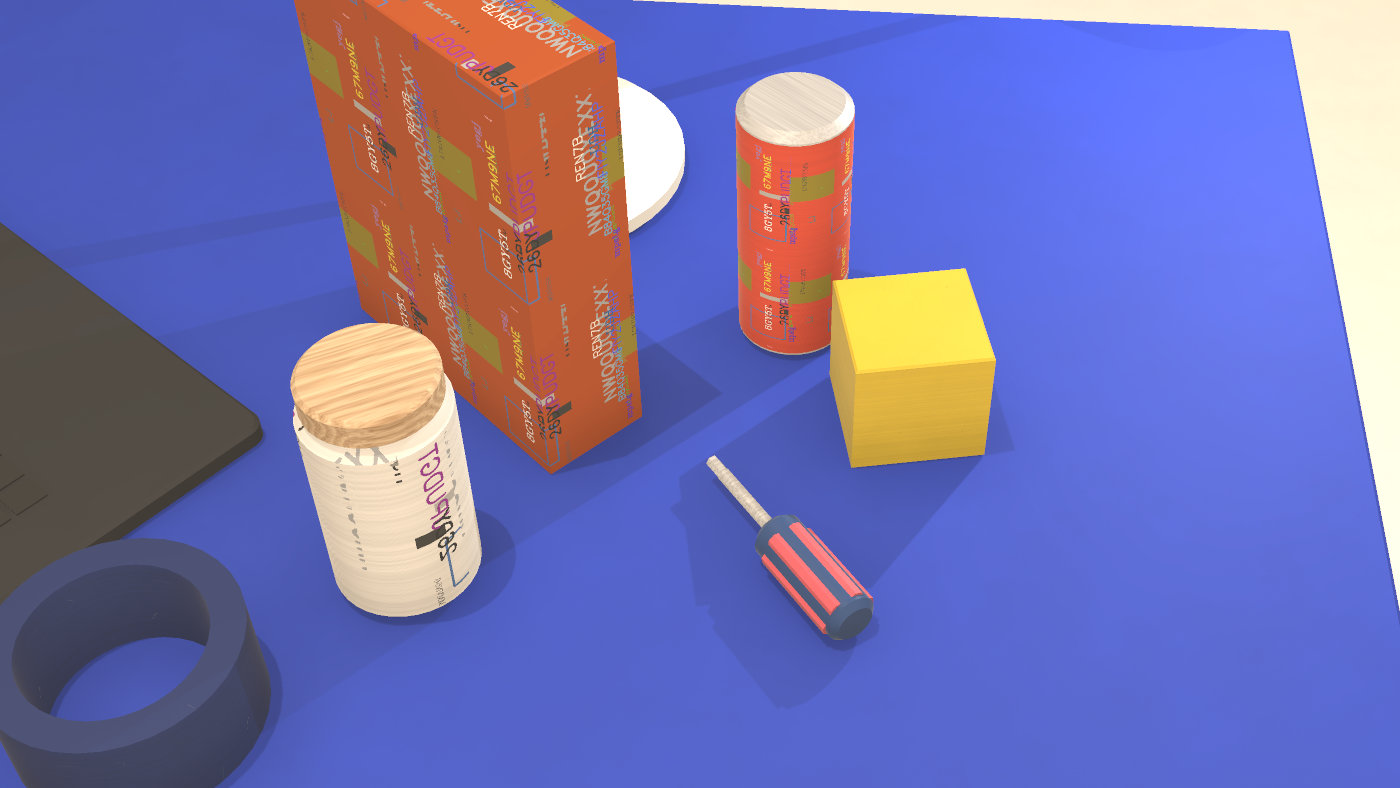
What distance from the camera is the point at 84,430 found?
822 millimetres

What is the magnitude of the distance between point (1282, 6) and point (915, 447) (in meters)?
1.873

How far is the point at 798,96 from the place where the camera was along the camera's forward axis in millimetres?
786

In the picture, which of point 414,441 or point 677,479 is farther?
point 677,479

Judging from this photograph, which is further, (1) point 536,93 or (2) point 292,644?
(2) point 292,644

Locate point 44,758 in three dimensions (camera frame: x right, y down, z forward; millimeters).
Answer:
(-244, 136, 659)

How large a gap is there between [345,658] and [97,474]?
6.23 inches

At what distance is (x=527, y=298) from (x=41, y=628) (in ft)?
0.773

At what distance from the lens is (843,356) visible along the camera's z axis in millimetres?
797

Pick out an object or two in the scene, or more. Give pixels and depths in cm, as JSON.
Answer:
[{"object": "screwdriver", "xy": [805, 566], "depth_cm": 73.8}, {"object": "jar", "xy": [387, 468], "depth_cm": 68.4}]

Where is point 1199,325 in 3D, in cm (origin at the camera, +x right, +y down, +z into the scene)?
(24.6, -3.4, 86.9)

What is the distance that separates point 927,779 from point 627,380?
0.233 meters

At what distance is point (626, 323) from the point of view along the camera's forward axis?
78.8cm

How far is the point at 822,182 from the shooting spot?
0.786 meters

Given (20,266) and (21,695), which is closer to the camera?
(21,695)

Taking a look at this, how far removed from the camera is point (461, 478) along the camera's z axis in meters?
0.723

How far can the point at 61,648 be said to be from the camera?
0.724m

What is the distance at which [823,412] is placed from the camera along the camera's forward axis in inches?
32.84
